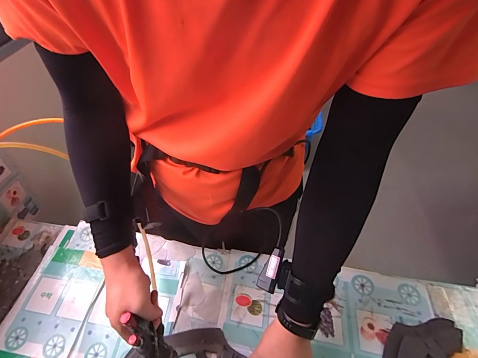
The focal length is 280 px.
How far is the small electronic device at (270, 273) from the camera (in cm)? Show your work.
Edge pixels: (278, 248), (264, 290)
Real size ≈ 6.9 cm
Size in pixels = √((278 - 264)² + (290 - 248)²) = 44 px
Distance from the camera = focal length × real size / size in pixels = 280 × 6.9 / 44 = 43.9 cm
